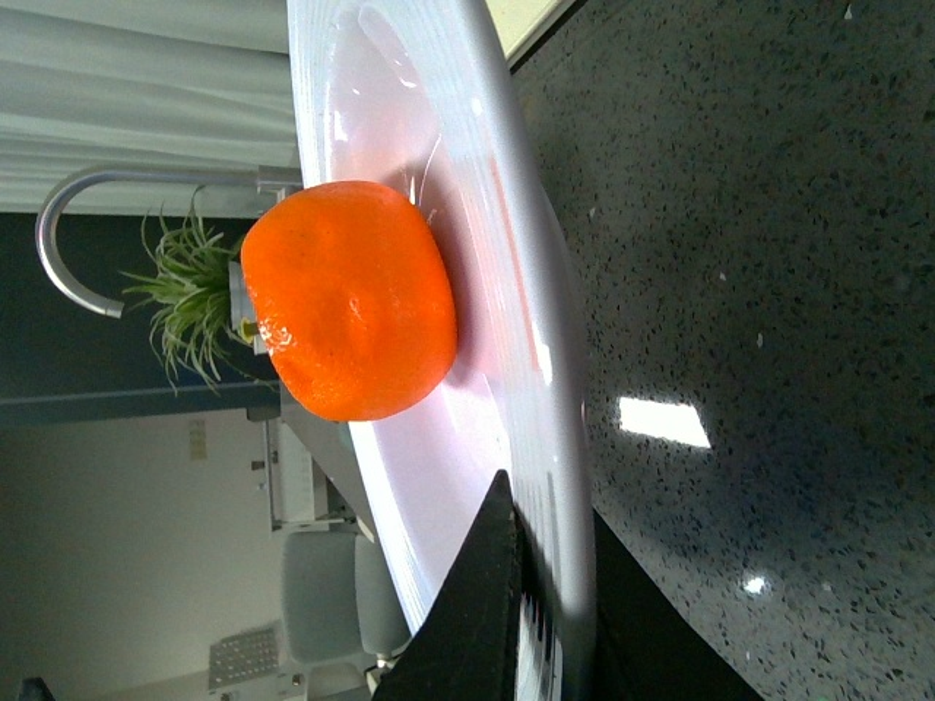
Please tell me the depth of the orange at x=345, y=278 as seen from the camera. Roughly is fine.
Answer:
around 6 inches
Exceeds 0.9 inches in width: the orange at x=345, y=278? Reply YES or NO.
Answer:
YES
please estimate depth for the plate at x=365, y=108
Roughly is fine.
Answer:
around 7 inches
